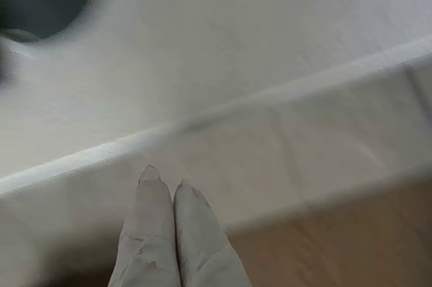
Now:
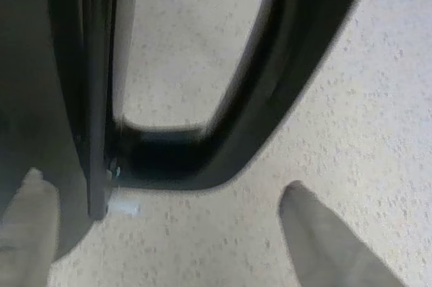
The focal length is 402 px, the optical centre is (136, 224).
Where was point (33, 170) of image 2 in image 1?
out of view
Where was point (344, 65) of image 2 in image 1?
out of view
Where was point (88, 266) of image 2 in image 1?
[107, 19]
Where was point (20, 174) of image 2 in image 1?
out of view
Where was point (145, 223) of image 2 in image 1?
out of view
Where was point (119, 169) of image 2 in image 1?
out of view
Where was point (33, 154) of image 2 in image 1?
out of view
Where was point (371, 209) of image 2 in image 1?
out of view
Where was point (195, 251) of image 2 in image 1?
out of view
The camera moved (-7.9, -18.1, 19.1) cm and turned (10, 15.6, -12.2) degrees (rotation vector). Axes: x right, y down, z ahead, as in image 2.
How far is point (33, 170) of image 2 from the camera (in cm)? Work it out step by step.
Same point in image 1: out of view, so can't triangulate
Depth ≈ 12.7 cm
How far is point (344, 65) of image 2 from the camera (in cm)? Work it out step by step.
Same point in image 1: out of view, so can't triangulate
Depth ≈ 32.0 cm
